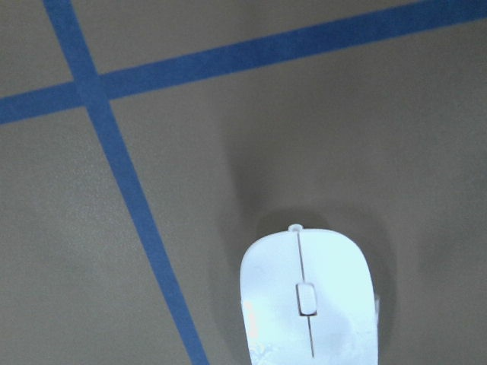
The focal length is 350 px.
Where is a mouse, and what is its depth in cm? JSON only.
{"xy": [308, 302], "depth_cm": 15.5}
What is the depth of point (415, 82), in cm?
13.6
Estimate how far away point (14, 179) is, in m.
0.162
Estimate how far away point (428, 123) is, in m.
0.143
